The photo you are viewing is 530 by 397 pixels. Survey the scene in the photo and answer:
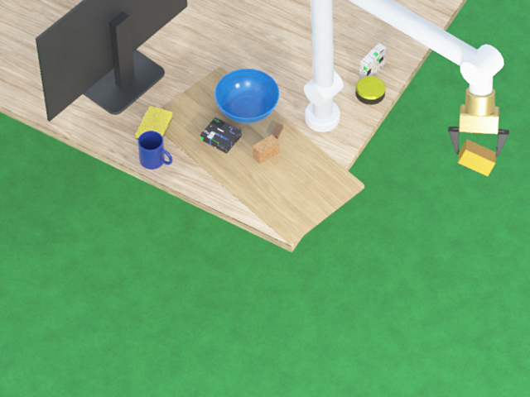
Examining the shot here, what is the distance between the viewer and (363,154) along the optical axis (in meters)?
6.232

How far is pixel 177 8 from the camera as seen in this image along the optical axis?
5.423 meters

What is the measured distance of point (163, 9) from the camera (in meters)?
5.361

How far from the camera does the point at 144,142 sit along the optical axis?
5.218m

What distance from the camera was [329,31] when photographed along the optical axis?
4997 millimetres

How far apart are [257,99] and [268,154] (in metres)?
0.210

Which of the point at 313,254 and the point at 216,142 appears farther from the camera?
the point at 313,254

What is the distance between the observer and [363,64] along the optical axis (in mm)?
5355

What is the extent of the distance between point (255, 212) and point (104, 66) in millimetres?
610

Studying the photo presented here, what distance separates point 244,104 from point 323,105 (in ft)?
0.822

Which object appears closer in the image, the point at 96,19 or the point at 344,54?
the point at 96,19

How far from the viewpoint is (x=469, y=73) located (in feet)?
15.499

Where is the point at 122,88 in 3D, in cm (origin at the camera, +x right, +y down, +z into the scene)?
(-40.9, -31.4, 537.4)

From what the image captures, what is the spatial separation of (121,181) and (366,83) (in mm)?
1145

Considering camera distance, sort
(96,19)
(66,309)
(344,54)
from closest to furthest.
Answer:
(96,19), (344,54), (66,309)

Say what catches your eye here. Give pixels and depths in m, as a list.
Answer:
- can (370,90): 5.340 m
- block (477,157): 4.834 m

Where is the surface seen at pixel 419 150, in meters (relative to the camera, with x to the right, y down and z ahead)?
(0.514, -0.161, 6.243)

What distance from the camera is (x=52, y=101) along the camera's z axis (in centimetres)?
516.4
